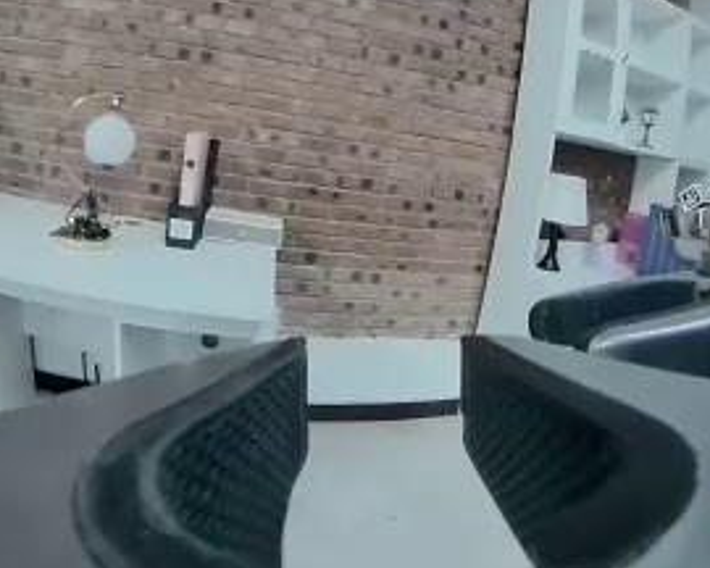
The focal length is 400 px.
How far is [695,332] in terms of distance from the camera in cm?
12.4

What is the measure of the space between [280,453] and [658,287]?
8.63 inches

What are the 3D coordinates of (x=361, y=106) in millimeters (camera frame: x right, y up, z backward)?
(18, 608, -1275)

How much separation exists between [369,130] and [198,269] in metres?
0.745

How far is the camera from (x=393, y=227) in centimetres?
147.2

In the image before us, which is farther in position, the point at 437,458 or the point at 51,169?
the point at 437,458

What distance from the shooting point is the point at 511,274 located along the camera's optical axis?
1406 millimetres

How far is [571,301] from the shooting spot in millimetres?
229

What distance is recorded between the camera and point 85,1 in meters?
0.958

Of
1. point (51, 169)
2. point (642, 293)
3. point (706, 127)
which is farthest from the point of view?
point (706, 127)

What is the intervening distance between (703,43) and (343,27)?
65.31 inches

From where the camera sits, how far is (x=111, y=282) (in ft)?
2.739

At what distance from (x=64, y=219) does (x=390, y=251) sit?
1.114 m

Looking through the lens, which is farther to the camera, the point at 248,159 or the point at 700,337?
the point at 248,159

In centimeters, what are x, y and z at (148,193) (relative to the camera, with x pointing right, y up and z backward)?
(-70.6, 27.3, -125.7)

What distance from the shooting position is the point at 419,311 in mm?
1630

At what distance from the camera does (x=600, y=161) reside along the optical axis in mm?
1493

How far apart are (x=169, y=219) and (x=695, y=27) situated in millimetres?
2164

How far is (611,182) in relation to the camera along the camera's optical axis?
5.063 ft

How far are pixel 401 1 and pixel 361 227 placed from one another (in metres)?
0.847

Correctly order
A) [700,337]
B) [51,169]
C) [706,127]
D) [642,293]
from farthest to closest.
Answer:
[706,127] > [51,169] > [642,293] > [700,337]

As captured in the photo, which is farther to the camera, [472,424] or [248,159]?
[248,159]

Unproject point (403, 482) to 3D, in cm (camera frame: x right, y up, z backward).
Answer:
(16.2, -71.4, -143.8)
